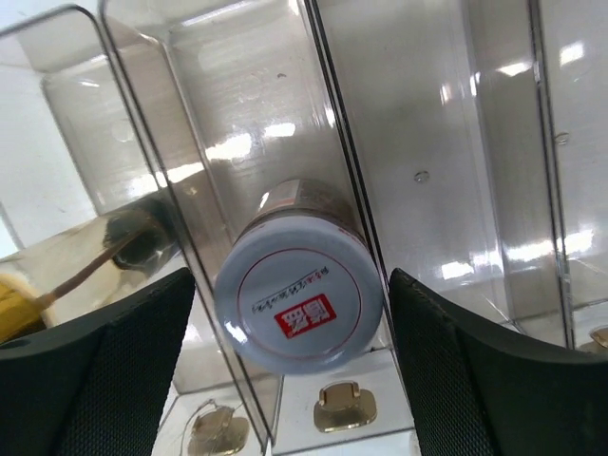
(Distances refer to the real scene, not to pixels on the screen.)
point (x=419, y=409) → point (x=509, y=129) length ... 16.9 cm
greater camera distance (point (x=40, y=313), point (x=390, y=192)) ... point (x=390, y=192)
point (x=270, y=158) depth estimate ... 21.6 cm
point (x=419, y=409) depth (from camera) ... 10.5 cm
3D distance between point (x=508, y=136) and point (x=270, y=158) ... 13.5 cm
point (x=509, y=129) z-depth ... 20.7 cm
